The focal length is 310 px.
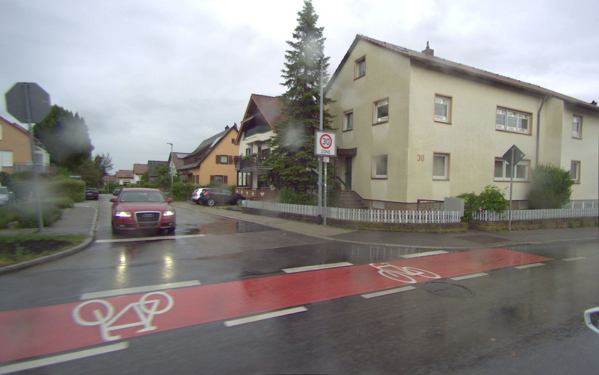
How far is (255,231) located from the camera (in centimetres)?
1627

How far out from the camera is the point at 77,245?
693 centimetres

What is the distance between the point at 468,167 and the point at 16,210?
1965cm

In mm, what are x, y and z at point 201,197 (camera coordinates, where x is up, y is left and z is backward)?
(-580, 8165, -25067)

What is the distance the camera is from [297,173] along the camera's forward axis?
54.2 feet

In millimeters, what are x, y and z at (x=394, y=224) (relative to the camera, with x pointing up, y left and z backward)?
(-1079, -2993, -9907)

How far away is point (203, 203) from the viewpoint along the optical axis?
2450 cm

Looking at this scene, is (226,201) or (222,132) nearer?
(226,201)

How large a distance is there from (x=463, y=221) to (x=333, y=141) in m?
5.31

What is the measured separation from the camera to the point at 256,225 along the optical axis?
16511mm

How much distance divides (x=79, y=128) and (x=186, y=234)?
51287 mm

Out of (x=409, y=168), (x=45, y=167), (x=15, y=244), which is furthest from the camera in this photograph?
(x=45, y=167)

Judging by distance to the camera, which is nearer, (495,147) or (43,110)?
(43,110)

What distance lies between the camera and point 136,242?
935cm

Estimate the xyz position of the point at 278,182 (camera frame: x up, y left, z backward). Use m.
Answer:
(0.46, 1.41, -18.75)

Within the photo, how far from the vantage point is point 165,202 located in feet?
33.4

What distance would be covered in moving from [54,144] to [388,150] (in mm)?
52061

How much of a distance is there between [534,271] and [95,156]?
66611 mm

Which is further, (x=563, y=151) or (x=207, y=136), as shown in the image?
(x=207, y=136)

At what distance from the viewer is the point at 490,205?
11397 mm

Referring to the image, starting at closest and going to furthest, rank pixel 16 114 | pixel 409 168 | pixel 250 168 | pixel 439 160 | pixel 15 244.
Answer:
pixel 15 244
pixel 16 114
pixel 409 168
pixel 439 160
pixel 250 168

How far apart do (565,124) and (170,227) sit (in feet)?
77.6

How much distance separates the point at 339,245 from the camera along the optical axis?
10.9 m
